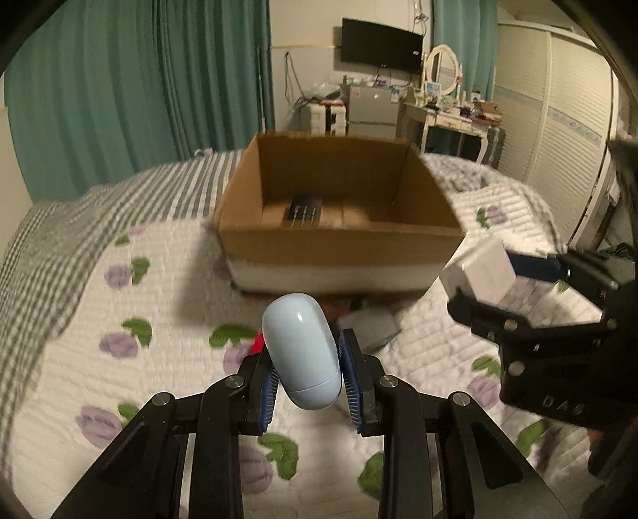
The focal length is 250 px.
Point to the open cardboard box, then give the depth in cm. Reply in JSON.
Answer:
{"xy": [339, 244], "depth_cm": 19.0}

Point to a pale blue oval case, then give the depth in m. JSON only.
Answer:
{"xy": [301, 353], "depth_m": 0.087}

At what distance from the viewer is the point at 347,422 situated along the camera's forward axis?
0.618 feet

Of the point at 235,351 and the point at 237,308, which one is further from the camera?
the point at 237,308

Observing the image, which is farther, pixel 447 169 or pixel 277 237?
pixel 447 169

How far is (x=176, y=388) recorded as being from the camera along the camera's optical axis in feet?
0.609

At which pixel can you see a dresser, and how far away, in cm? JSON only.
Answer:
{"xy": [447, 116], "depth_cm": 141.8}

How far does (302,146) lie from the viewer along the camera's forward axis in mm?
299

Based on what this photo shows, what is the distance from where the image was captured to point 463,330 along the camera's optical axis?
23.6 centimetres

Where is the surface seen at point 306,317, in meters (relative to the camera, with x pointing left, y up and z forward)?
(0.001, -0.017, 0.093)

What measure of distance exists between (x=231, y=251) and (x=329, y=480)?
211 mm

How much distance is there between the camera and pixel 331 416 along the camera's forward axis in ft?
0.632

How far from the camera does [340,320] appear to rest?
0.223 m

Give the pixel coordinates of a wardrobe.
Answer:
(558, 100)

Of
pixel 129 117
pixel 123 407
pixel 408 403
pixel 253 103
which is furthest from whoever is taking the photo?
pixel 253 103

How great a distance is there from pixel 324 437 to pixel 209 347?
0.459 ft

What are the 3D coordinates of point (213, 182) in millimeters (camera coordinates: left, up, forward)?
(168, 160, 391)

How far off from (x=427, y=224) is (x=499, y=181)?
0.308 meters

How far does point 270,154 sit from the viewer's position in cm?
30.4

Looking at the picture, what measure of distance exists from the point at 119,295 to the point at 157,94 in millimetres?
2050

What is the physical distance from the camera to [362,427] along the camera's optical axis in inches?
2.48
